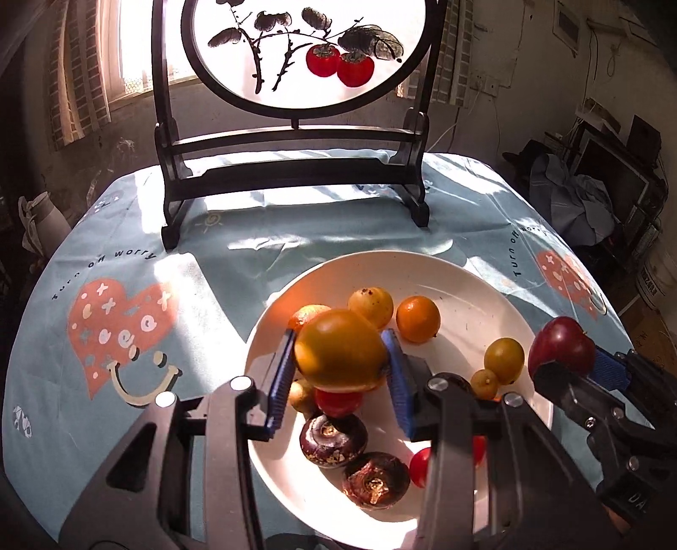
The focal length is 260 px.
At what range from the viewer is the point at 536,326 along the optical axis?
0.721ft

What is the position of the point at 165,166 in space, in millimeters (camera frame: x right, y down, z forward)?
(-216, -127, 254)

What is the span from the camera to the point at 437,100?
2.263ft

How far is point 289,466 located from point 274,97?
0.362 m

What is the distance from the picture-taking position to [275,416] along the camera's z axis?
0.071 m

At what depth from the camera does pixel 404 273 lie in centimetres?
25.1

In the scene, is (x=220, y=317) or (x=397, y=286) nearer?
(x=220, y=317)

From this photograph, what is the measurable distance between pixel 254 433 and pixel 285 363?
0.032 m

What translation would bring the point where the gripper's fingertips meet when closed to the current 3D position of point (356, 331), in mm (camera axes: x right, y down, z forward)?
(7, -10, -33)

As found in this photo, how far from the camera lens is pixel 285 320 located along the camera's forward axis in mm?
196

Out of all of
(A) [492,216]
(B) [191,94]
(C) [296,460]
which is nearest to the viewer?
(C) [296,460]

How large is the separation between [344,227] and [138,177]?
17.85 inches

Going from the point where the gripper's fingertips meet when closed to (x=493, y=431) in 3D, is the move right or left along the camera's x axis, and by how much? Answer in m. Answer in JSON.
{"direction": "right", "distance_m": 0.049}

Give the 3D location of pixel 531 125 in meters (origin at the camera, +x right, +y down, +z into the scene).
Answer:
(0.968, -0.718, 0.881)

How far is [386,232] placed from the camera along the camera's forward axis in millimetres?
327

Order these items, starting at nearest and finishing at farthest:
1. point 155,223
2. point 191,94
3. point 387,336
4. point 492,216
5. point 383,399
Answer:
1. point 387,336
2. point 383,399
3. point 155,223
4. point 492,216
5. point 191,94

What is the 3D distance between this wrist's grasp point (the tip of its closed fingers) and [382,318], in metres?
0.080

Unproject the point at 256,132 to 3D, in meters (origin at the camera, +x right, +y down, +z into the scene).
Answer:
(-0.101, -0.168, 0.280)

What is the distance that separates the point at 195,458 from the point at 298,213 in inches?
11.65

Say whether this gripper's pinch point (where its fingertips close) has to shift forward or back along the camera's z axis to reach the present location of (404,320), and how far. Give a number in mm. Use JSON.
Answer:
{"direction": "forward", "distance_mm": 71}

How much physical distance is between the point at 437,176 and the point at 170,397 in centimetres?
52.2

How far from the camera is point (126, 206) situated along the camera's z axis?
0.329m

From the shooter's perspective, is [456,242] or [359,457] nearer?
[359,457]

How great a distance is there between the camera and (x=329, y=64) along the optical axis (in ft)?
0.764

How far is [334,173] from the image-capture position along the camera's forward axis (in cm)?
34.5

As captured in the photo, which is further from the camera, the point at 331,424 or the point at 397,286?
the point at 397,286

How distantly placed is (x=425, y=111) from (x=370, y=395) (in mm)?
346
